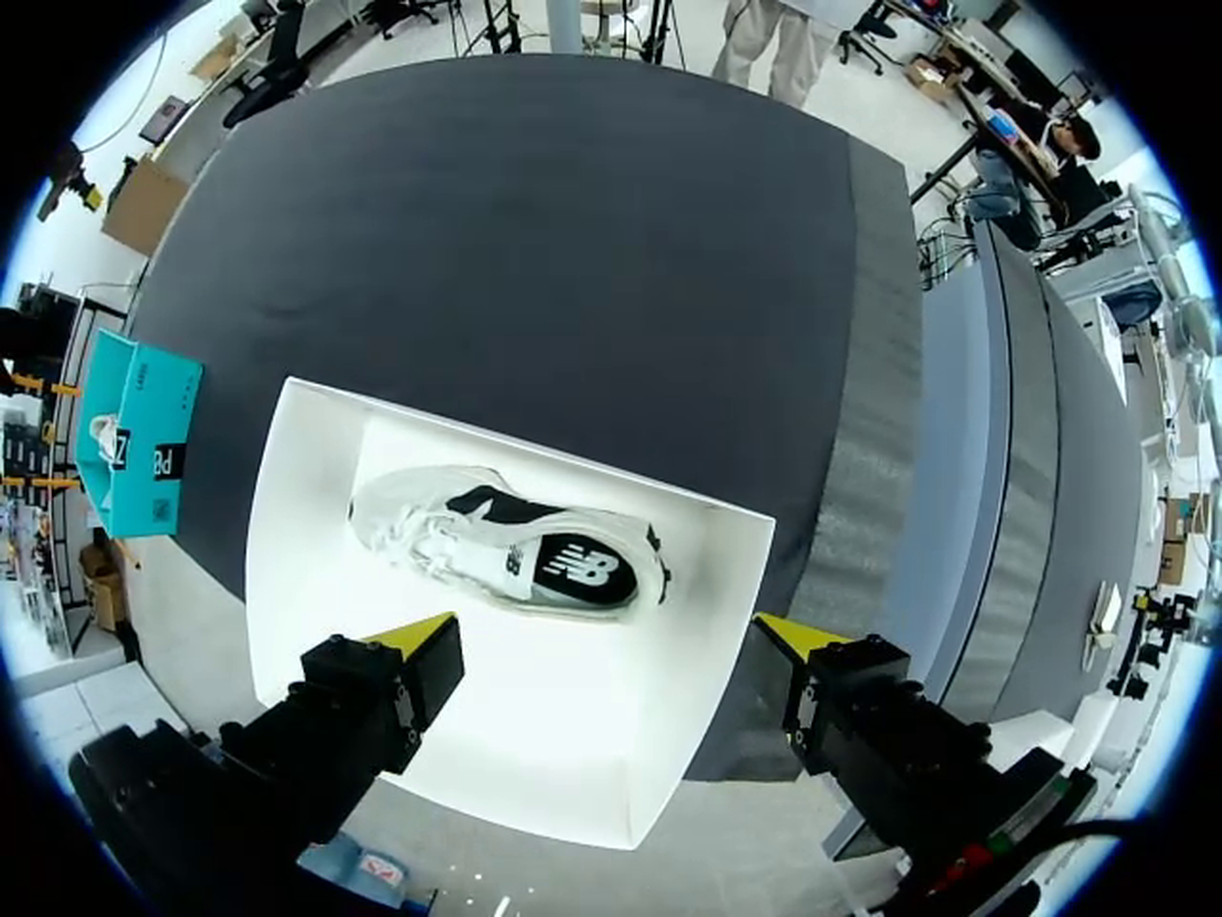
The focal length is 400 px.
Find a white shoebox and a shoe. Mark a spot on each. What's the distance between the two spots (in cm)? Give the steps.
White shoebox: pixel (566, 736), depth ≈ 36.2 cm
Shoe: pixel (451, 520), depth ≈ 29.3 cm
Difference across the image ≈ 25.8 cm
Depth difference = 36.2 - 29.3 = 6.9 cm
Total distance = sqrt(difference across the image^2 + depth difference^2) = sqrt(25.8^2 + 6.9^2) = 26.7 cm
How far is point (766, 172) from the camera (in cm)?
39.9
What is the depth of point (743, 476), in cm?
38.1
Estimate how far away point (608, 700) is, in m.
0.366
